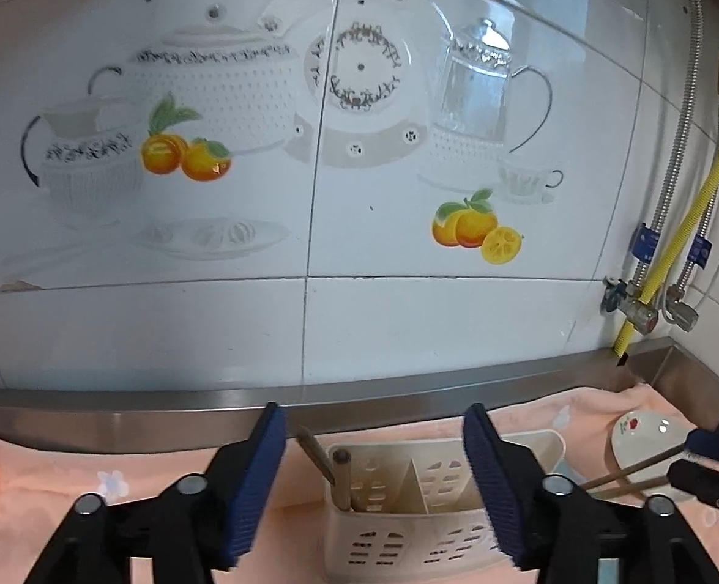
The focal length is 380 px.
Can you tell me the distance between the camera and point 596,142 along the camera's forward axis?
305mm

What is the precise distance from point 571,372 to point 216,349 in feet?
1.371

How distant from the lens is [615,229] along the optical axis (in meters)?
0.363

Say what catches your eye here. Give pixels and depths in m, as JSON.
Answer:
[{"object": "brushed steel ledge", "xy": [125, 403], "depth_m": 0.284}, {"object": "wall tiles", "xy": [371, 103], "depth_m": 0.245}, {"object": "caddy", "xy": [432, 526], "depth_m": 0.212}]

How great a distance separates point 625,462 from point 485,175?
1.414 feet

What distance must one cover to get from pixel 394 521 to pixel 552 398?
313 mm

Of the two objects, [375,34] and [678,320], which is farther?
[678,320]

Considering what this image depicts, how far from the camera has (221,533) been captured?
0.215 feet

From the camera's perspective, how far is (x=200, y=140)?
8.90 inches

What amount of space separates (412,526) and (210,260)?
0.237 m

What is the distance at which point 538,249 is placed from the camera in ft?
1.136

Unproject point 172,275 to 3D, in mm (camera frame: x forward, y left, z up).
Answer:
(264, 144, 14)

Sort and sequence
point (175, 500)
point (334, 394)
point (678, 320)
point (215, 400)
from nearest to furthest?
1. point (175, 500)
2. point (215, 400)
3. point (334, 394)
4. point (678, 320)

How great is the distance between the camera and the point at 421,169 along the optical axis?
279 millimetres

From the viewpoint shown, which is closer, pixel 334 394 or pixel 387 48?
pixel 387 48

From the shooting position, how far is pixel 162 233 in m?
0.248

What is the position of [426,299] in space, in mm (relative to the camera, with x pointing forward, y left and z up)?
(338, -60, -6)

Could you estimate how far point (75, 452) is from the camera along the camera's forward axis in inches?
10.93
